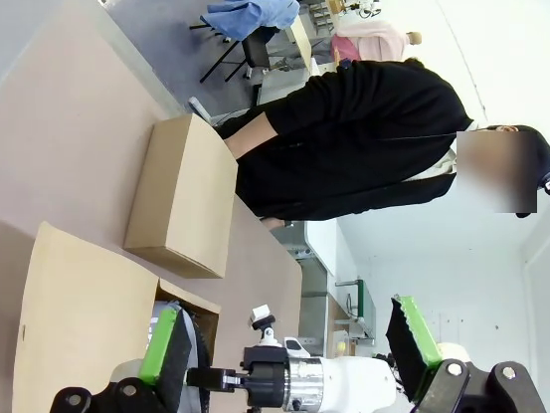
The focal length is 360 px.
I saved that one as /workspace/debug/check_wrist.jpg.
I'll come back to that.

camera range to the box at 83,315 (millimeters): 341
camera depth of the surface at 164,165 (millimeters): 562
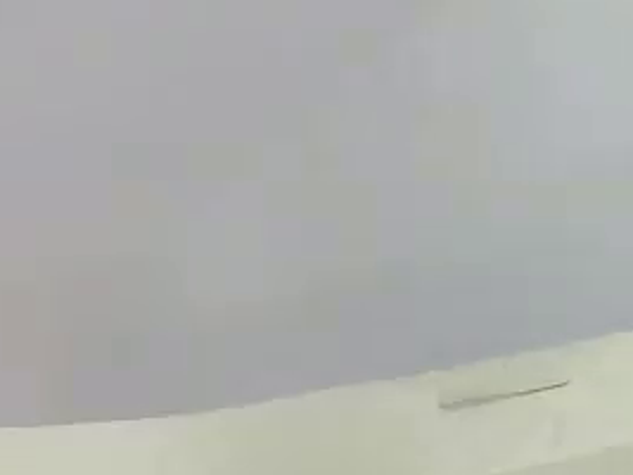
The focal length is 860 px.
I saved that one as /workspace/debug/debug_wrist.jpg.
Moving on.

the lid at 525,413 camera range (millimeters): 158
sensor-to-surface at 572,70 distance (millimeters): 354
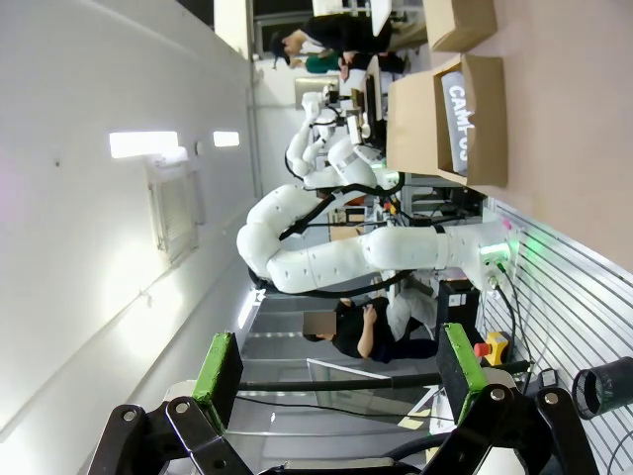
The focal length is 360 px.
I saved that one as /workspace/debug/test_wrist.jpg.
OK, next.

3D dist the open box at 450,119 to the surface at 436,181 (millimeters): 1685
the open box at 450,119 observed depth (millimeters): 665
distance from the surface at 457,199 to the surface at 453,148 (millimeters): 1940
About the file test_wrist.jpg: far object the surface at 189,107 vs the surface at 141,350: surface at 189,107
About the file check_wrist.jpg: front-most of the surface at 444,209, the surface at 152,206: surface at 152,206
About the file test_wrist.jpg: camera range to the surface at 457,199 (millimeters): 2459
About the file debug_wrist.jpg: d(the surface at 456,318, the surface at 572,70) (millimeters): 142
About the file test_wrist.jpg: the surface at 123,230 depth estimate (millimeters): 2168
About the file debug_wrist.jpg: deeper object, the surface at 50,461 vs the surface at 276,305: surface at 276,305
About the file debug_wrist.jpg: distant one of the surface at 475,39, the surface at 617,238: surface at 475,39
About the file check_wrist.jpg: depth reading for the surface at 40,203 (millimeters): 392
